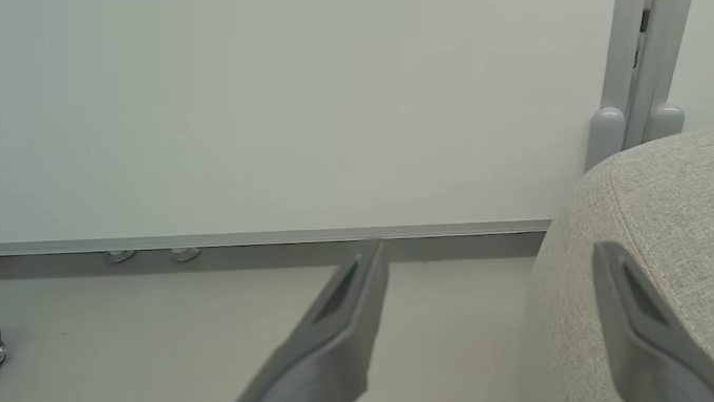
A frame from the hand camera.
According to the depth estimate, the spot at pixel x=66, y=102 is 653 mm from the camera.
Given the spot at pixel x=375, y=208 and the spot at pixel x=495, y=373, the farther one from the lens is the spot at pixel x=375, y=208.
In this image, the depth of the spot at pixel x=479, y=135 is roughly 600 mm.
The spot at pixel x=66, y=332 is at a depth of 741 mm.
